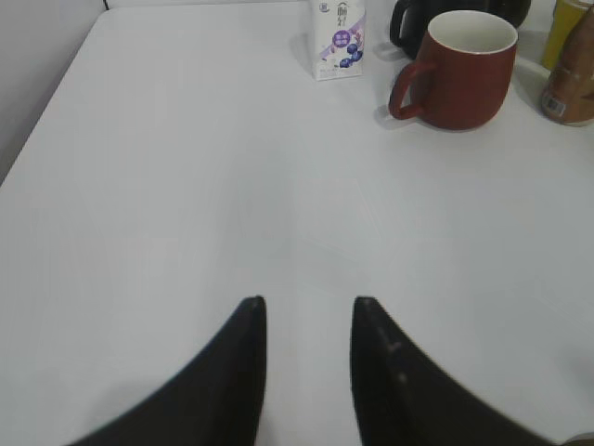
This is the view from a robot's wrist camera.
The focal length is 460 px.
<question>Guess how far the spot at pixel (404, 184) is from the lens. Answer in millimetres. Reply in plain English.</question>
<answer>The z-distance from the camera to the spot at pixel (404, 184) is 399mm.</answer>
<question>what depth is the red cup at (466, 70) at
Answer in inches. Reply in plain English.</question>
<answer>The camera sees the red cup at (466, 70) at a depth of 15.6in.</answer>
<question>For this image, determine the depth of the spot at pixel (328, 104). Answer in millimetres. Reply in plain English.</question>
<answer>In camera coordinates, the spot at pixel (328, 104) has a depth of 482mm.</answer>
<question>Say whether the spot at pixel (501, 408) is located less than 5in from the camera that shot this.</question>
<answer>No</answer>
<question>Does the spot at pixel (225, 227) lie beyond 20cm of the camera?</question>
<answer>Yes</answer>
